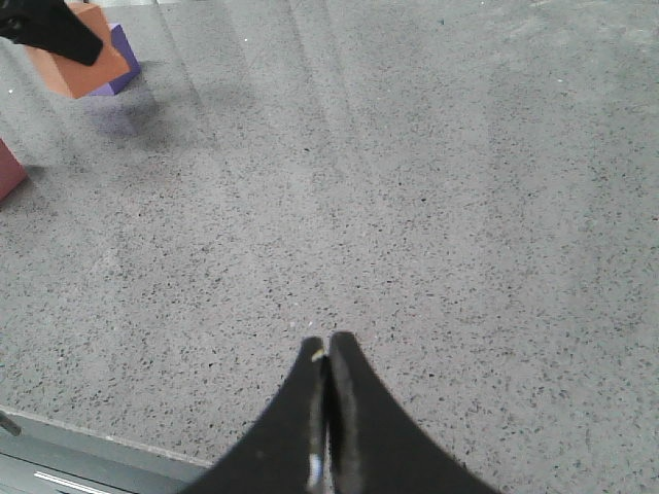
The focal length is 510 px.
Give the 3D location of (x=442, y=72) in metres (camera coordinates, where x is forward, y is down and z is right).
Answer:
(0.507, -0.162, 0.115)

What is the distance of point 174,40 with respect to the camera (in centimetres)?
68.7

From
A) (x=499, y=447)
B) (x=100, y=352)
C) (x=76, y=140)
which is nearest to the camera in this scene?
(x=499, y=447)

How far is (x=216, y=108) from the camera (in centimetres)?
53.6

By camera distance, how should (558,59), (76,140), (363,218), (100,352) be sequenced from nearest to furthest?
(100,352) < (363,218) < (558,59) < (76,140)

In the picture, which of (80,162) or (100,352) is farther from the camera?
(80,162)

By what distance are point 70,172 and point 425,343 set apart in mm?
384

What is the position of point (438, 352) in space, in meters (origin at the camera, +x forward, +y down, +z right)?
(0.289, 0.067, 0.063)

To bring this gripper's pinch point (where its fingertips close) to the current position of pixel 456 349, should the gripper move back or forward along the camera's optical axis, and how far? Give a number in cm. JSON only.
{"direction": "forward", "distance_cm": 17.2}

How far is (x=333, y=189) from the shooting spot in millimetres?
408

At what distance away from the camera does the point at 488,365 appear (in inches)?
10.93

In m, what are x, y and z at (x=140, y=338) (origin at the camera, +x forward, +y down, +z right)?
(0.334, 0.067, -0.122)

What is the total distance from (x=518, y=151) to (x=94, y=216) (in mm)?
355

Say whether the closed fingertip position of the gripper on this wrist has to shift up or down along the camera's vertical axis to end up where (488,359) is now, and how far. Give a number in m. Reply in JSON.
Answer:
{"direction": "down", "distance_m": 0.037}

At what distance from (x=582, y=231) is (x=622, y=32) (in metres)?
0.28

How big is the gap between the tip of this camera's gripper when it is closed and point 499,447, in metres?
0.17

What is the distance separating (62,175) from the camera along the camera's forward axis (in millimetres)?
493

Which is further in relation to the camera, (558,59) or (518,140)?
(558,59)

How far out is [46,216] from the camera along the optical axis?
449 mm

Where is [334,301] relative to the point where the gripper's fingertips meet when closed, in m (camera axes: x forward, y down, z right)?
(0.211, 0.011, 0.002)

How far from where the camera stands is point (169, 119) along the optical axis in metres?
0.54

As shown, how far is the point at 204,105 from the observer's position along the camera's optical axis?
21.43 inches

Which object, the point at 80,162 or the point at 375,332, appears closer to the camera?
the point at 375,332

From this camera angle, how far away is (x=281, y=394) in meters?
0.09

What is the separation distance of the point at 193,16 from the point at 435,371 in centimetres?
65.2

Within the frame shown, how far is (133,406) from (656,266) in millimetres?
320

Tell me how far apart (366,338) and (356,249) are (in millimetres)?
74
